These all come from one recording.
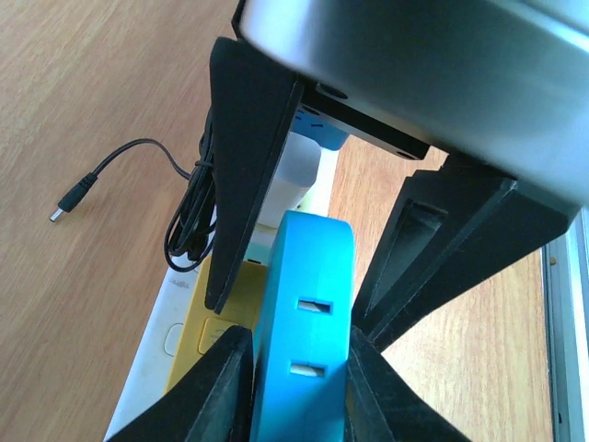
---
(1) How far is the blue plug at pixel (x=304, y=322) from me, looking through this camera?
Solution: Around 75mm.
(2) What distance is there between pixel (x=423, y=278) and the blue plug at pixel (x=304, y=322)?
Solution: Around 40mm.
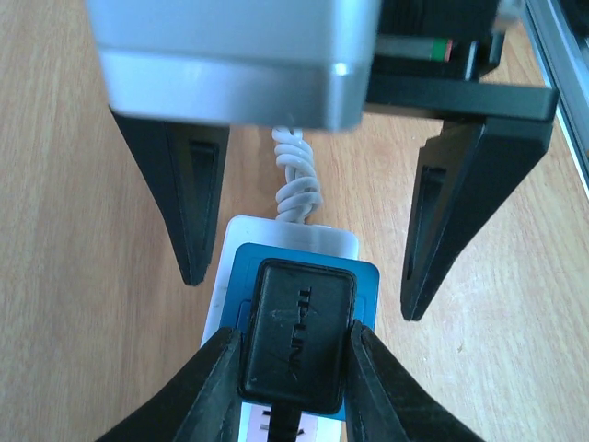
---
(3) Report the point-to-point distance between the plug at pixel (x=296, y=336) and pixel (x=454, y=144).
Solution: Around 79mm.
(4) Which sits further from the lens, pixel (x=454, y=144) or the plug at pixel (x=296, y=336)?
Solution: Pixel (x=454, y=144).
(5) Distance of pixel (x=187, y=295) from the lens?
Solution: Around 228mm.
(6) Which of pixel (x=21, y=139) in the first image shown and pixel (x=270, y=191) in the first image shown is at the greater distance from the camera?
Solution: Pixel (x=21, y=139) in the first image shown.
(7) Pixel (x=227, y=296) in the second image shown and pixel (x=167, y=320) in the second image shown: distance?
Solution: Around 101mm.
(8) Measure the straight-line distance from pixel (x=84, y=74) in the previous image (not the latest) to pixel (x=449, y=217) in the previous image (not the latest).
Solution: Around 264mm.
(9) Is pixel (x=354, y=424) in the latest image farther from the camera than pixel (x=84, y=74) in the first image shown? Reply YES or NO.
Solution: NO.
